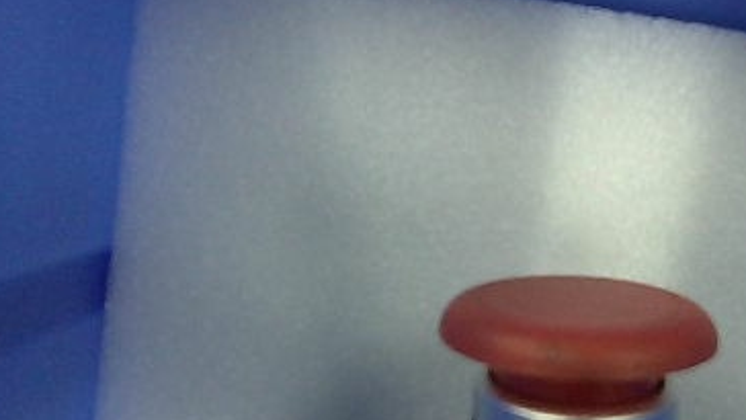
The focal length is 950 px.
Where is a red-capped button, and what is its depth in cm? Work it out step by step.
Pixel: (570, 343)
Opposite edges: (449, 345), (716, 345)
Span in pixels = 716 - 449 = 267 px
Physical span ~ 3.9 cm
Distance from the camera = focal length * physical span / span in pixels = 950 * 3.9 / 267 = 13.9 cm
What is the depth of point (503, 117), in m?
0.162
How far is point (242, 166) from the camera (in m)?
0.163
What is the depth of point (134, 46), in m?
0.159
